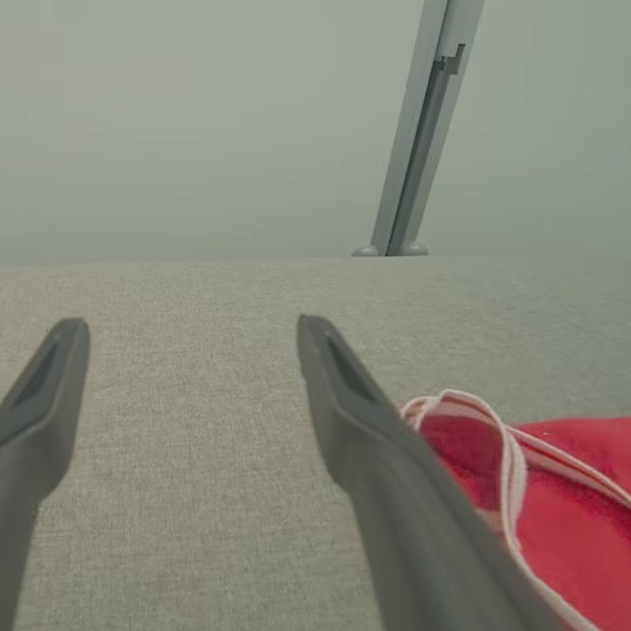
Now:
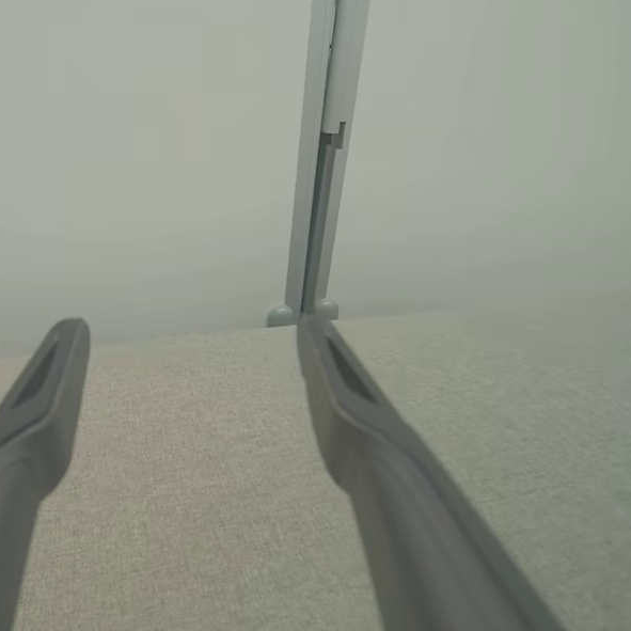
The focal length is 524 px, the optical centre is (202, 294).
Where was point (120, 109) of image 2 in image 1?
[222, 14]
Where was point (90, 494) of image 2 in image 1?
[203, 388]
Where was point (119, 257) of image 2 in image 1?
[205, 178]
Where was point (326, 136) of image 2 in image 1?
[440, 61]
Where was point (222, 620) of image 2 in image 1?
[358, 523]
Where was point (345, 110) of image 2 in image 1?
[465, 32]
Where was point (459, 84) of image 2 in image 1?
[598, 9]
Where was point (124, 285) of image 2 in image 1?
[207, 208]
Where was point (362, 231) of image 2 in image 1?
[465, 169]
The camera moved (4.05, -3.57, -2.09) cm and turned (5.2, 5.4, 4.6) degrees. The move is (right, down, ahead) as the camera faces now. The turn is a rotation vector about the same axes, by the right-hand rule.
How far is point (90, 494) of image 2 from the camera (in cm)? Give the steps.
Match in image 1: (203, 388)
Lens distortion: small
Corrected for the turn = (203, 388) rotated by (-5.2, -5.4, -4.6) degrees = (163, 440)
Parallax in x = 163 - 90 = 73 px
Pixels from centre = 163 - 202 = -39 px
Depth = (focal length * move right - pixels from centre * move ahead) / parallax = (524 * 4.05 - (-39) * (-2.09)) / 73 = (2122.2 - 81.51) / 73 = 2040.69 / 73 = 28.0 cm
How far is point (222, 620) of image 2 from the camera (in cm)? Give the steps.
Match in image 1: (358, 523)
Lens distortion: small
Corrected for the turn = (358, 523) rotated by (-5.2, -5.4, -4.6) degrees = (331, 564)
Parallax in x = 331 - 222 = 109 px
Pixels from centre = 331 - 202 = 129 px
Depth = (focal length * move right - pixels from centre * move ahead) / parallax = (524 * 4.05 - 129 * (-2.09)) / 109 = (2122.2 - (-269.61)) / 109 = 2391.81 / 109 = 21.9 cm
